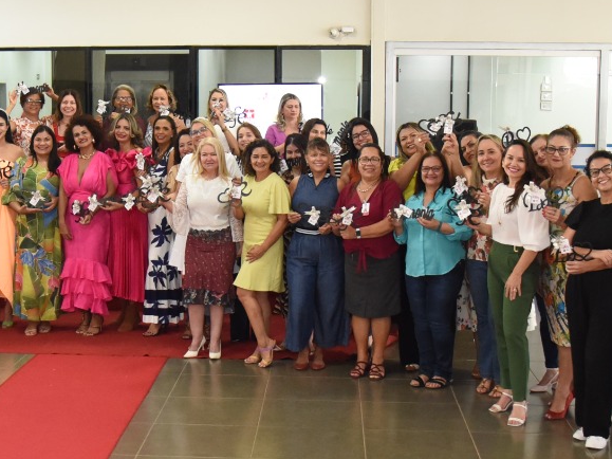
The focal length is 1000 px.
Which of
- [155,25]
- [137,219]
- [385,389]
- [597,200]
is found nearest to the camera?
[597,200]

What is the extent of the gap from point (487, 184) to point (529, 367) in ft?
3.62

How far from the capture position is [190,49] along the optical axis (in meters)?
9.38

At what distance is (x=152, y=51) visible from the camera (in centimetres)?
940

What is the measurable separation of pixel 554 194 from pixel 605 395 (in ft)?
3.68

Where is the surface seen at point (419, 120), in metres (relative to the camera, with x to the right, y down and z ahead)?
(1.04, -1.03, 9.47)

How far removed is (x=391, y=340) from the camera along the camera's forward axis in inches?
295

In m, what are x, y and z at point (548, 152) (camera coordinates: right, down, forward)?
(1.33, -0.43, 5.67)

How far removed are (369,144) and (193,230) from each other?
4.35ft

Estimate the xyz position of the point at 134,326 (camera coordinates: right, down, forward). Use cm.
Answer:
(-138, 77, 791)

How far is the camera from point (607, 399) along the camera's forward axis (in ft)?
17.3

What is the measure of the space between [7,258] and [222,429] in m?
2.94

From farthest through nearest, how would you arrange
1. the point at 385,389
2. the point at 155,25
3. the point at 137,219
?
the point at 155,25 > the point at 137,219 > the point at 385,389

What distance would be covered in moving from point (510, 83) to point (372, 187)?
3627mm

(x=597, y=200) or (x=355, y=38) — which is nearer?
(x=597, y=200)

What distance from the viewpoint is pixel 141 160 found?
7.29 metres

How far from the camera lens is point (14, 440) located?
518 centimetres

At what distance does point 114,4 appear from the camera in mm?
9323

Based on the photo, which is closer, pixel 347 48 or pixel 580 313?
pixel 580 313

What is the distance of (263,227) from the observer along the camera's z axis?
6676 millimetres

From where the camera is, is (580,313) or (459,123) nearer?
(580,313)

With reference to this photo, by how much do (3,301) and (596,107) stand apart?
5.68 m

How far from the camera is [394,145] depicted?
9.71 meters
